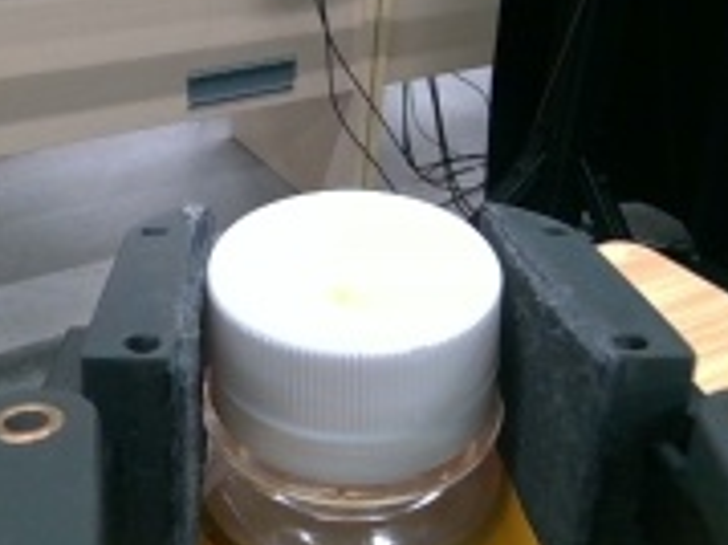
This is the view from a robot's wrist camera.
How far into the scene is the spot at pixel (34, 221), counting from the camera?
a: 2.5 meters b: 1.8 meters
b
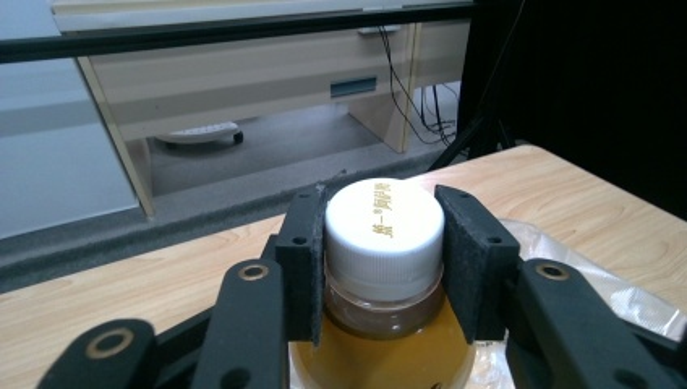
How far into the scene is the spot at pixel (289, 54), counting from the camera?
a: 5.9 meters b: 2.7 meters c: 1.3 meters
c
